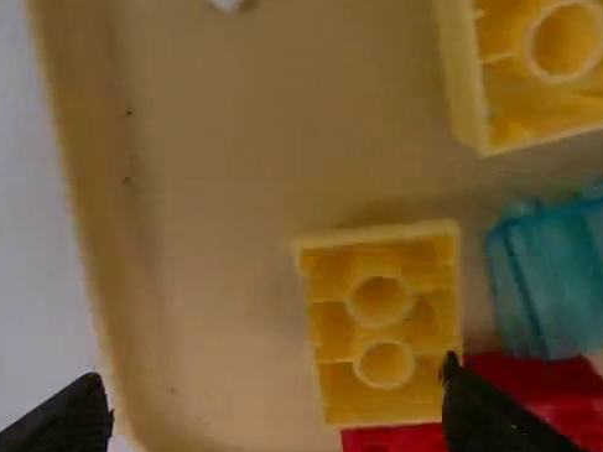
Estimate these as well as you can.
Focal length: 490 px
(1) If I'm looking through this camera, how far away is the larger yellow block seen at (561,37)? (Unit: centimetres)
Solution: 8.3 centimetres or so.
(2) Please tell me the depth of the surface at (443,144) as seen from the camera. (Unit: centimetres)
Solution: Roughly 11.1 centimetres from the viewpoint.
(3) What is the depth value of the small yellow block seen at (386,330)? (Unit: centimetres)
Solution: Approximately 10.6 centimetres.
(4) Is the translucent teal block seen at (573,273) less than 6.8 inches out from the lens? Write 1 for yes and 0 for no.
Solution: 1
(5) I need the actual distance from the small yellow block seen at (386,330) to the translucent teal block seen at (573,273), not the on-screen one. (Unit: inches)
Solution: About 1.7 inches apart.
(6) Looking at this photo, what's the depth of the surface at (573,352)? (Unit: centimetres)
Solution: Depth: 11.7 centimetres.
